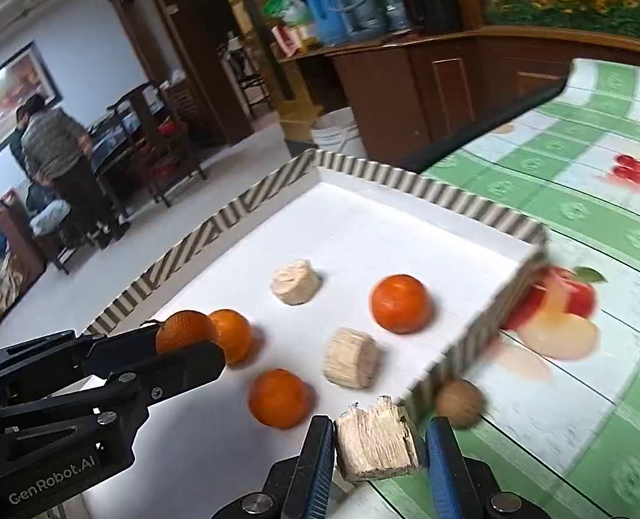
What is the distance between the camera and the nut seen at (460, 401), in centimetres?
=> About 15.8 centimetres
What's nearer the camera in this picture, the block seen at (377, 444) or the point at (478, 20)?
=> The block seen at (377, 444)
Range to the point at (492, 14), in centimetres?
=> About 105.6 centimetres
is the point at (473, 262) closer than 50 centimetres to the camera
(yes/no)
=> Yes
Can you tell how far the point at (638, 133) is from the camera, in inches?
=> About 12.2 inches
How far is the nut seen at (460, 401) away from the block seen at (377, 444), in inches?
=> About 2.9 inches
